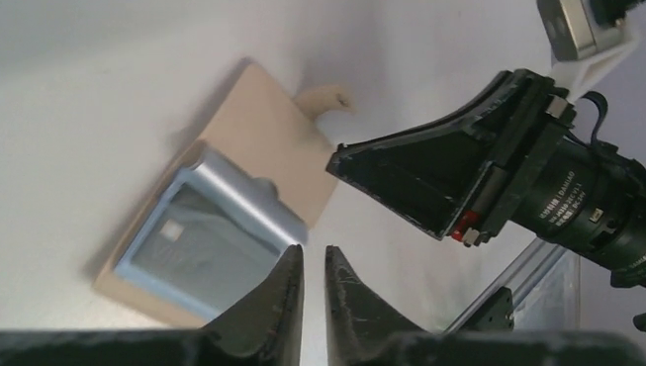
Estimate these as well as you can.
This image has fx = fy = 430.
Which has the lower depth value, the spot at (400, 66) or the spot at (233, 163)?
the spot at (233, 163)

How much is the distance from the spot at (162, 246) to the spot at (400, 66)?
0.232m

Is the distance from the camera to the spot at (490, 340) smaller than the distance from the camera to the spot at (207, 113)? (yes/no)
yes

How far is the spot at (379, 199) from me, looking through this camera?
0.257m

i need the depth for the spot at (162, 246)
0.241m

